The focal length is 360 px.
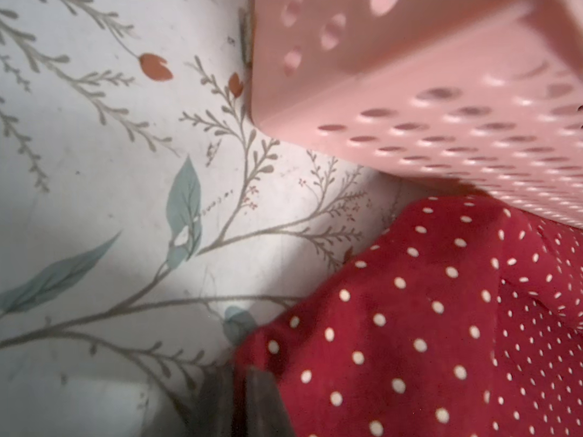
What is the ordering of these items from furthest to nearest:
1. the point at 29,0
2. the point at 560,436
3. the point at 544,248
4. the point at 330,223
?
the point at 560,436 > the point at 544,248 > the point at 330,223 > the point at 29,0

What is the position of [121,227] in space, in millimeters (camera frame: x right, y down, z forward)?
(-42, 2, 85)

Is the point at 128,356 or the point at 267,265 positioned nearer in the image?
the point at 128,356

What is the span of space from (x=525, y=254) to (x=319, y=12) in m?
0.13

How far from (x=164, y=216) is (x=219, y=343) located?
37 mm

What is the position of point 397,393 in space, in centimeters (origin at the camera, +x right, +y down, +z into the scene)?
(2.7, 4.3, 10.8)

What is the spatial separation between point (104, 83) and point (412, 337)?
4.18 inches

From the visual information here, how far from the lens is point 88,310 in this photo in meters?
0.08

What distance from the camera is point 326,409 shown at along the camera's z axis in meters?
0.10

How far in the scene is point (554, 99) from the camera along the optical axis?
0.277 ft

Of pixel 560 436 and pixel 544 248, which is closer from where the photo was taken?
pixel 544 248

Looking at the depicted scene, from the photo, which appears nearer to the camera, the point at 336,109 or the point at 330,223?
the point at 336,109

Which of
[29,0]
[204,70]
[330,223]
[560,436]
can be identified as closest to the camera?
[29,0]

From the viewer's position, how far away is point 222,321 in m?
0.10

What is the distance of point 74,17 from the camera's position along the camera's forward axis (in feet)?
0.26

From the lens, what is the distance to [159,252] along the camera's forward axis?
0.09 meters

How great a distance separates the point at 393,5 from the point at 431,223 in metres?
0.08

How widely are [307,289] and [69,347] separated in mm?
75

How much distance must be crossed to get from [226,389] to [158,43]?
0.286 ft

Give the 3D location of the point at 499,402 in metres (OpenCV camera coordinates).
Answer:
(0.093, 0.078, 0.193)

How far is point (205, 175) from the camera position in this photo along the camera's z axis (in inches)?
4.07

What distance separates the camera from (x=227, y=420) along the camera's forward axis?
0.259ft

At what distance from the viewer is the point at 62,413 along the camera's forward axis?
7.4 cm
